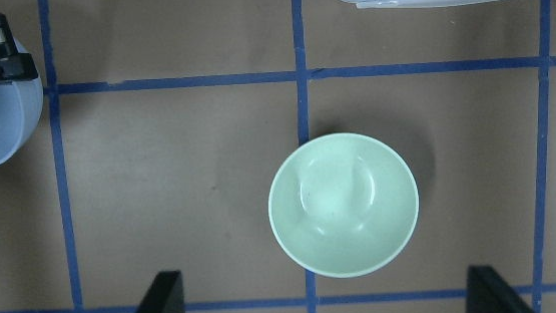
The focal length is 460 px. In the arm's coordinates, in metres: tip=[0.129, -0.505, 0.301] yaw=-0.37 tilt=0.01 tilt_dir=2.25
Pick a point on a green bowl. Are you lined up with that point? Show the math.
Green bowl: pixel (344, 198)
Spot straight below the gripper: (305, 146)
Gap right in the picture ≈ 0.039 m
Gap up in the picture ≈ -0.058 m
Picture right, in the arm's axes = (cos(yaw), sin(yaw)) = (cos(-0.37), sin(-0.37)) = (0.932, -0.362)
Picture up, in the arm's axes = (-sin(yaw), cos(yaw)) = (0.362, 0.932)
Move = gap right · picture right + gap up · picture up = 0.039 · (0.932, -0.362) + (-0.058) · (0.362, 0.932) = (0.015, -0.068) m
Target = tip + move = (0.129, -0.505) + (0.015, -0.068) = (0.144, -0.573) m
Distance to move = √(0.015² + (-0.068)²) = 0.070 m
Lined up (within 0.02 m)? 0.070 ≥ 0.02, so no
